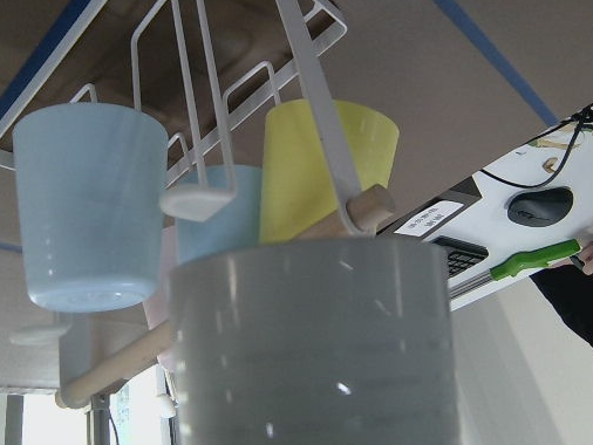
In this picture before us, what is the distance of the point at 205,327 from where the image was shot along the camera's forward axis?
4.38 inches

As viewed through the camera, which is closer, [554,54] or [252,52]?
[252,52]

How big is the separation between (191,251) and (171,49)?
12.8 cm

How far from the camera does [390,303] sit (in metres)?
0.107

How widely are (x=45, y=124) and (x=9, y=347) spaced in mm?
529

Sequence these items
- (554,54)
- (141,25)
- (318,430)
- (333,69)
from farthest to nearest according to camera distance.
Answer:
(554,54)
(333,69)
(141,25)
(318,430)

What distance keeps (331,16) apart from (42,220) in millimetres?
211

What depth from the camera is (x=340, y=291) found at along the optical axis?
10.3cm

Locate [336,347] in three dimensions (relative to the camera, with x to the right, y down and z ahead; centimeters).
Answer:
(0.7, 2.3, 10.2)

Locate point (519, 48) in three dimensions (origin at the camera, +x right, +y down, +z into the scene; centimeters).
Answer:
(16.7, -13.0, 40.6)

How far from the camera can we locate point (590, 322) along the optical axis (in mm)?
1240

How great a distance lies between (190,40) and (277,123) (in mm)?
93

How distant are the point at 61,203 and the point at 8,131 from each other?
0.167 meters

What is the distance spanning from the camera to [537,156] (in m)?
0.755

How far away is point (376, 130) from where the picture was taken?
0.277m

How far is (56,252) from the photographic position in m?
0.229

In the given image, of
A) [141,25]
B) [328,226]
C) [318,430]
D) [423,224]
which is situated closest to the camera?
[318,430]

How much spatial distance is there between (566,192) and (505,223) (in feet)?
0.352

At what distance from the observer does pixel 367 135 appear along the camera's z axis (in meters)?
0.275

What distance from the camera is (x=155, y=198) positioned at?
0.253 metres

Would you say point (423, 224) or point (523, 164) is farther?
point (523, 164)

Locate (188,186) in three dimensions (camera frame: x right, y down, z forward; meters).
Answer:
(-0.040, -0.013, 0.198)

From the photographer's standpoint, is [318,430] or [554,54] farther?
[554,54]
